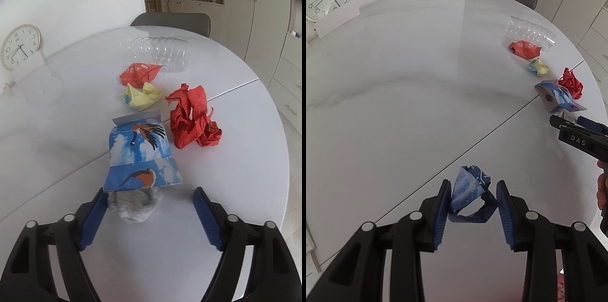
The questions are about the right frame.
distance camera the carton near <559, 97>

Measured from the camera, the carton near <559, 97> is 0.221m away.

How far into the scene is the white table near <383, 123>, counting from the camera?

The white table near <383, 123> sits 0.228m from the camera.

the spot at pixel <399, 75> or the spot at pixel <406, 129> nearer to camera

When the spot at pixel <399, 75> and the spot at pixel <406, 129> are compared by distance to the camera, the closer is the spot at pixel <406, 129>.

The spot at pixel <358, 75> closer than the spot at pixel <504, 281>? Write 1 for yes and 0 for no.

0

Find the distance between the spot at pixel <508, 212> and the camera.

From where the picture was taken, the spot at pixel <508, 212> is about 0.081m away.

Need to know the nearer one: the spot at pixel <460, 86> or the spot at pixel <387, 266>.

Of the spot at pixel <460, 86> and the spot at pixel <387, 266>, the camera is closer to the spot at pixel <387, 266>.

